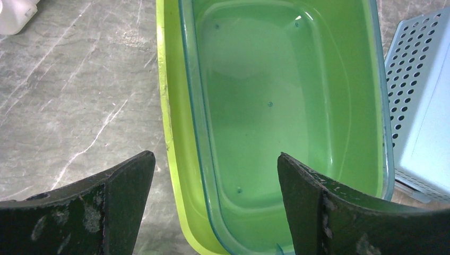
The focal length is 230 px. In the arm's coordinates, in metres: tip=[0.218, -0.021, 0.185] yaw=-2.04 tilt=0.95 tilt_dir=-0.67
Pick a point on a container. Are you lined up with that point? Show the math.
Container: pixel (283, 57)
Going straight down, the gripper lands at: (195, 148)
Gap right in the image ~ 0.149 m
Gap up in the image ~ 0.138 m
Image right, in the arm's axes = (cos(yaw), sin(yaw)) = (cos(-2.04), sin(-2.04)) = (-0.452, -0.892)
Image up, in the arm's axes = (-sin(yaw), cos(yaw)) = (0.892, -0.452)
Move = gap right * image right + gap up * image up = 0.149 * (-0.452, -0.892) + 0.138 * (0.892, -0.452) = (0.056, -0.195) m
Target = tip + move = (0.218, -0.021) + (0.056, -0.195) = (0.274, -0.216) m
Length of the move = sqrt(0.056**2 + (-0.195)**2) = 0.203 m
Lined up (within 0.02 m)? 0.203 >= 0.02, so no
